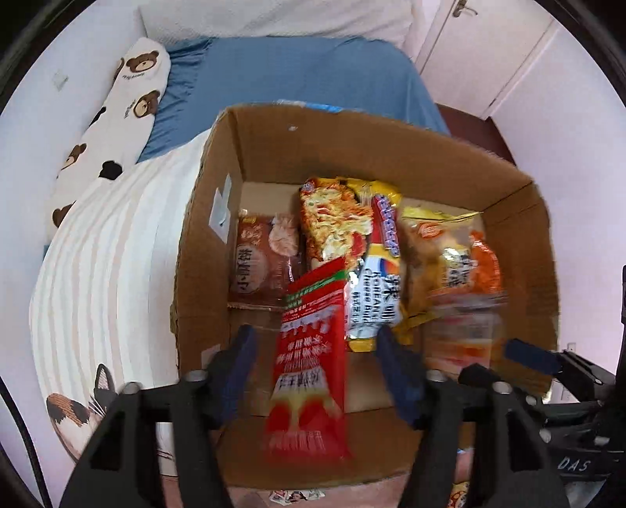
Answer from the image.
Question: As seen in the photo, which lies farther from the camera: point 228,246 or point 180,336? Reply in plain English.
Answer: Looking at point 228,246 and point 180,336, the one further back is point 228,246.

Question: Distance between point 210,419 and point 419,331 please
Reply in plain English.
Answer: The segment joining point 210,419 and point 419,331 has a length of 21.4 cm.

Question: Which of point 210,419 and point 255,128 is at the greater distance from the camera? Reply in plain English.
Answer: From the camera's viewpoint, the farther of point 210,419 and point 255,128 is point 255,128.

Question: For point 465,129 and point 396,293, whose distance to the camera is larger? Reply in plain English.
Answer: Of point 465,129 and point 396,293, the camera is farther from point 465,129.

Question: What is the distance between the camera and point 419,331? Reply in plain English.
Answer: Point 419,331 is at a depth of 22.0 cm.

